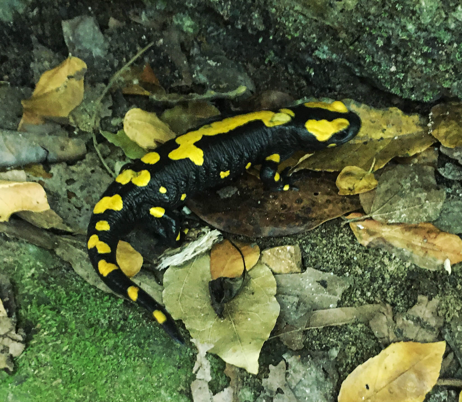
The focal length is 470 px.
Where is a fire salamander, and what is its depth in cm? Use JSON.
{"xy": [201, 173], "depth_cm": 24.5}
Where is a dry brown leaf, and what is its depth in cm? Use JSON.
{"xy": [375, 141], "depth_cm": 23.9}
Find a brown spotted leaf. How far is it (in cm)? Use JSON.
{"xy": [274, 206], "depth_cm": 23.7}
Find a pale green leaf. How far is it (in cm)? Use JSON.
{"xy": [236, 314], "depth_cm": 21.5}
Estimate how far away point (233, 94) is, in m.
0.245
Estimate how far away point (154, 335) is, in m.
0.214
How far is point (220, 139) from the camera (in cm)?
24.7
